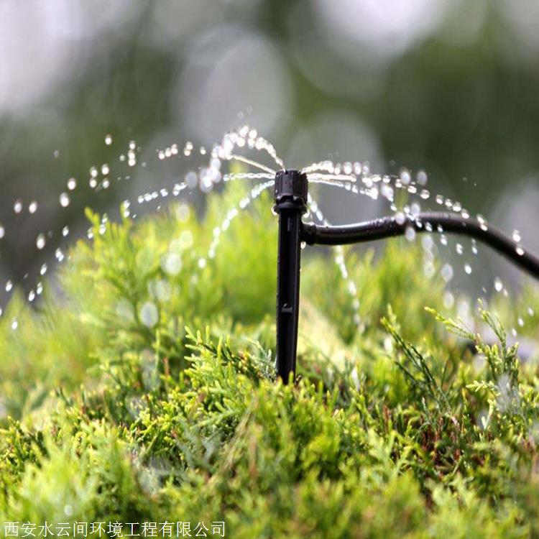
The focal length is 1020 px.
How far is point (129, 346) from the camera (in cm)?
45.3
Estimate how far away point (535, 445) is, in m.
0.331
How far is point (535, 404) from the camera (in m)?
0.342
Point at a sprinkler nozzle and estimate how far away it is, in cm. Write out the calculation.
Position in the image: (290, 190)
Edges: (289, 169), (292, 207)
Size in pixels = √((292 − 289)² + (207 − 169)²) = 38 px
Physical size ≈ 1.3 cm
Depth = focal length × physical size ÷ size in pixels = 1020 × 1.3 ÷ 38 = 34.9 cm
